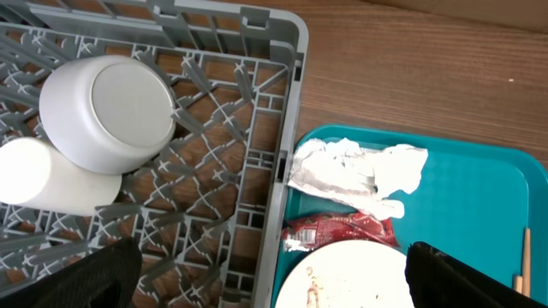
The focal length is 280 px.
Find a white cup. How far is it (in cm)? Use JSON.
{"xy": [105, 95], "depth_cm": 23.7}
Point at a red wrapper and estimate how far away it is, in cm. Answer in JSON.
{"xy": [322, 229], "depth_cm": 31.6}
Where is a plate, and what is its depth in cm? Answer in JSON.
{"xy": [348, 276], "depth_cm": 31.6}
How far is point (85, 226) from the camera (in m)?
0.328
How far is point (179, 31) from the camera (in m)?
0.324
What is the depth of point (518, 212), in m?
0.332
